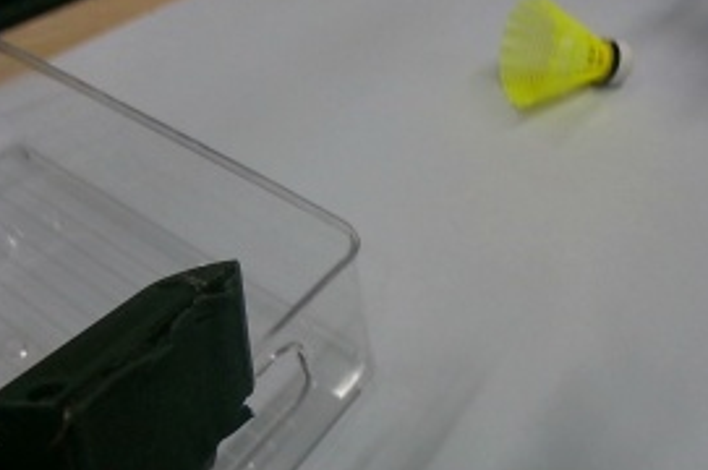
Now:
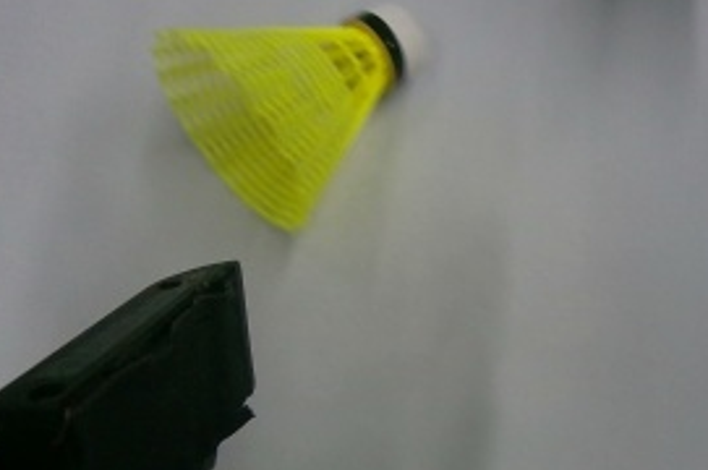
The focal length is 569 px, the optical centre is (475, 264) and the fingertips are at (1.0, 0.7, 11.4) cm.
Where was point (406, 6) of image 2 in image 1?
[632, 45]
